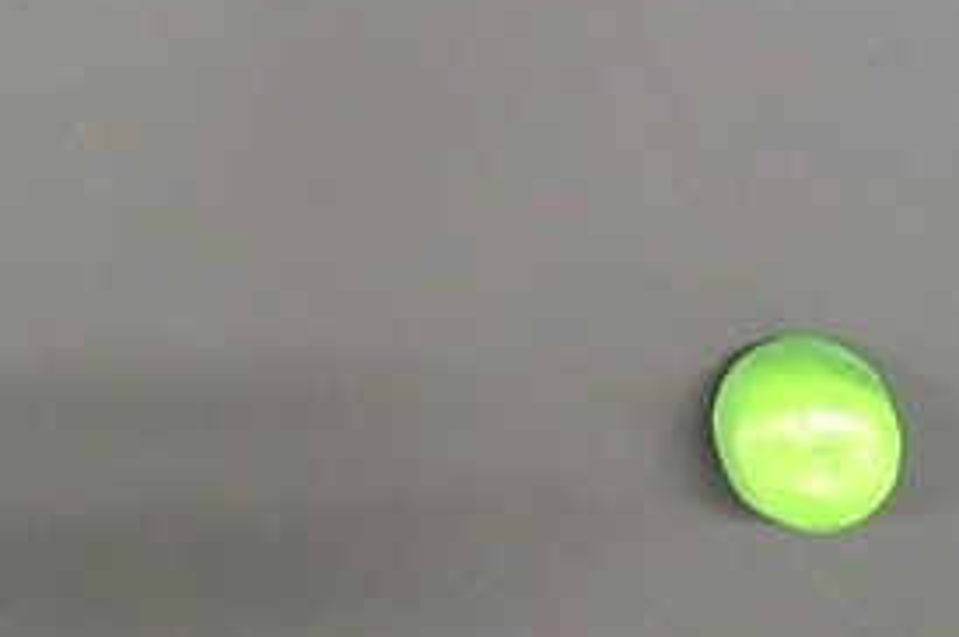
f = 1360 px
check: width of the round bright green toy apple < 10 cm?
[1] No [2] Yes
2
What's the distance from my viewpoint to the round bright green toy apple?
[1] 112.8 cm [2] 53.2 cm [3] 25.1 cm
2
